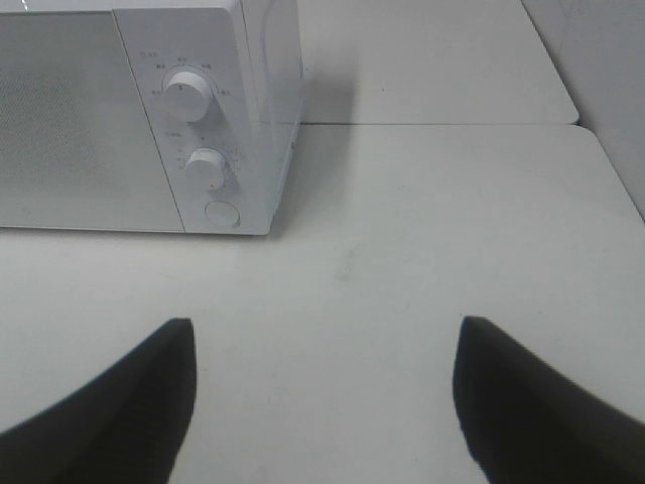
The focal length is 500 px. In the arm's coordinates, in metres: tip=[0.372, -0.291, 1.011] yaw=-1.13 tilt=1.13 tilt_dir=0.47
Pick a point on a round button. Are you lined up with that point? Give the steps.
Round button: pixel (186, 90)
Spot straight below the gripper: below the picture
Error right in the picture ≈ -0.111 m
Error up in the picture ≈ 0.300 m
Picture right, in the arm's axes = (cos(yaw), sin(yaw)) = (cos(-1.13), sin(-1.13)) = (0.427, -0.904)
Picture up, in the arm's axes = (-sin(yaw), cos(yaw)) = (0.904, 0.427)
Move = error right × picture right + error up × picture up = -0.111 × (0.427, -0.904) + 0.300 × (0.904, 0.427) = (0.224, 0.228) m
New position = tip + move = (0.372, -0.291) + (0.224, 0.228) = (0.596, -0.063) m
Distance to move = √(0.224² + 0.228²) = 0.320 m
Lined up (within 0.02 m)? 0.320 ≥ 0.02, so no
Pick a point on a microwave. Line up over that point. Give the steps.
Microwave: pixel (151, 111)
Spot straight below the gripper: below the picture
Error right in the picture ≈ -0.153 m
Error up in the picture ≈ 0.320 m
Picture right, in the arm's axes = (cos(yaw), sin(yaw)) = (cos(-1.13), sin(-1.13)) = (0.427, -0.904)
Picture up, in the arm's axes = (-sin(yaw), cos(yaw)) = (0.904, 0.427)
Move = error right × picture right + error up × picture up = -0.153 × (0.427, -0.904) + 0.320 × (0.904, 0.427) = (0.224, 0.275) m
New position = tip + move = (0.372, -0.291) + (0.224, 0.275) = (0.596, -0.016) m
Distance to move = √(0.224² + 0.275²) = 0.355 m
Lined up before moving (within 0.02 m)? 0.355 ≥ 0.02, so no
